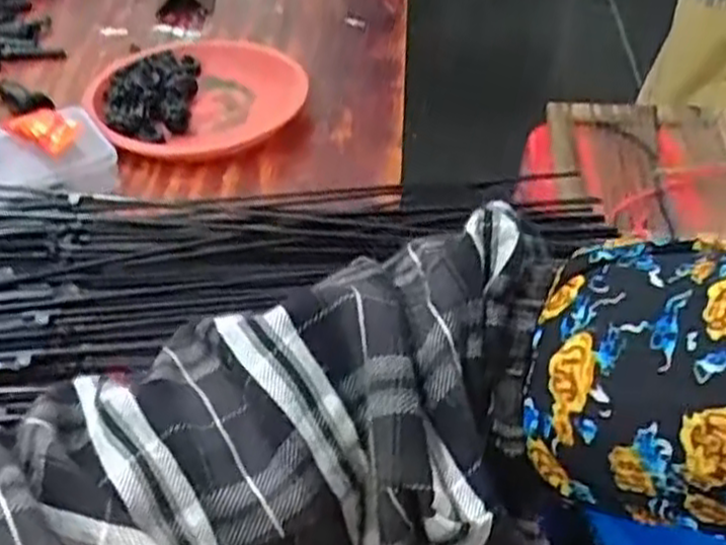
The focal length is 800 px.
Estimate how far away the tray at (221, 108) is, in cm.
57.5
